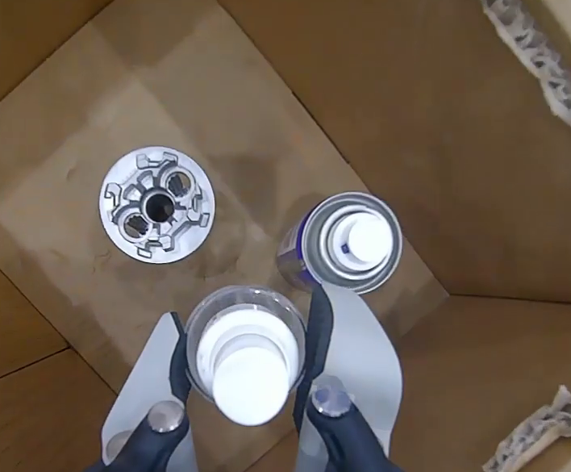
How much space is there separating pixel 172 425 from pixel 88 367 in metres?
0.194

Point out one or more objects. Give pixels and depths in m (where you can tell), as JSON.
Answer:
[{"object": "upright white-capped can", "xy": [243, 358], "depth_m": 0.089}, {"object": "box", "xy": [481, 75]}]

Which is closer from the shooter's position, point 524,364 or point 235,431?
point 524,364

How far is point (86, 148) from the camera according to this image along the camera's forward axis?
0.246 meters

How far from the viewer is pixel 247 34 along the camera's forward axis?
0.838ft

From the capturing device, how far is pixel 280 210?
0.256 meters

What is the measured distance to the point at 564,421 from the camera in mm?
122

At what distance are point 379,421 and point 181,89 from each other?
0.762 feet

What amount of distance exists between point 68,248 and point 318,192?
0.162 metres

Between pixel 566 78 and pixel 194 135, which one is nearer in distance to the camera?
pixel 566 78

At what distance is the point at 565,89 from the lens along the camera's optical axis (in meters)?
0.115

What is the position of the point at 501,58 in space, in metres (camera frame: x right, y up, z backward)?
(0.063, 0.051, -0.124)

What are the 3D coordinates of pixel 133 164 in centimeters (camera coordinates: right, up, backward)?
(-7.6, 3.3, -19.6)

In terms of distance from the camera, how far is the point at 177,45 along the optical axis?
0.257 meters

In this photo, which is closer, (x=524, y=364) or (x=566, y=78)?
(x=566, y=78)

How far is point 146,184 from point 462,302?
196 mm

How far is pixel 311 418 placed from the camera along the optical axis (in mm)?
80

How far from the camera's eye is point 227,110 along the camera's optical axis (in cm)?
25.8
